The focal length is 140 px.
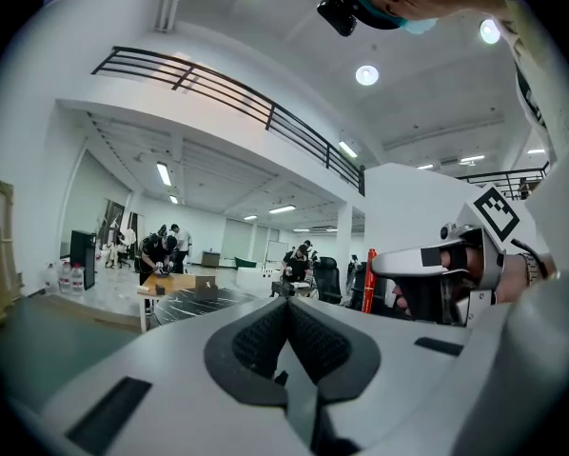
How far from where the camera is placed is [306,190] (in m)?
3.494

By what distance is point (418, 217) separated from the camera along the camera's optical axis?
2.740 meters

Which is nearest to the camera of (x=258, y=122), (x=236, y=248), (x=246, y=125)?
(x=246, y=125)

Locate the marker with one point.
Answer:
(370, 280)

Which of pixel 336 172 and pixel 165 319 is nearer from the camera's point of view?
pixel 165 319

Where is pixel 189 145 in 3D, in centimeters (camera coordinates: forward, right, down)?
(209.0, -168.8, -147.3)

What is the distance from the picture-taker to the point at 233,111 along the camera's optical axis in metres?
1.908

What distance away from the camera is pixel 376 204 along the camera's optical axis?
3.598 meters

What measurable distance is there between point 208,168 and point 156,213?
4551mm

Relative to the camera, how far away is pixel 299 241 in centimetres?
706.4

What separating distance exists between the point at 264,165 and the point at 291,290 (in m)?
2.104

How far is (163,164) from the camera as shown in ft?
6.971

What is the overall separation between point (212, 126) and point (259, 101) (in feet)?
4.603

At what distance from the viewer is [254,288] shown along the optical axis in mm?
4745

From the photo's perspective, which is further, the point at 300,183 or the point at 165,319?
the point at 300,183

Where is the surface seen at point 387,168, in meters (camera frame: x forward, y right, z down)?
(3.427, 2.966, -1.738)

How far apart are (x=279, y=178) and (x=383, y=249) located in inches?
126.12

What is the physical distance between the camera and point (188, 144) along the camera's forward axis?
2060 millimetres
